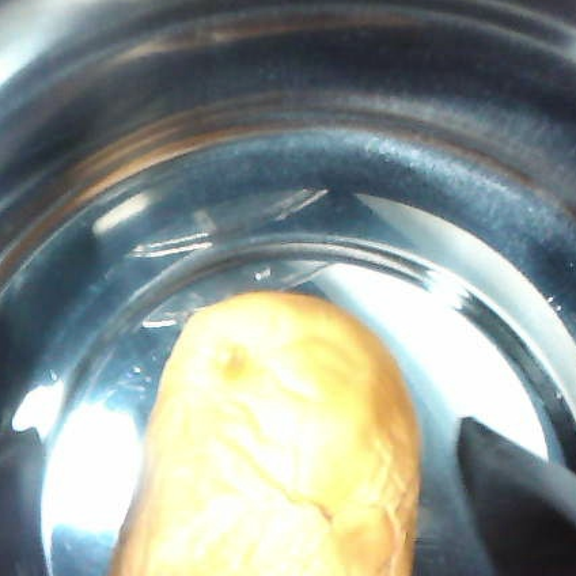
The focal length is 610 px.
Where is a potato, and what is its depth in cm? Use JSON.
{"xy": [275, 503], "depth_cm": 9.3}
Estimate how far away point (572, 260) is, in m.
0.14
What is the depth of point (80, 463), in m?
0.16
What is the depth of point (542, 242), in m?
0.14
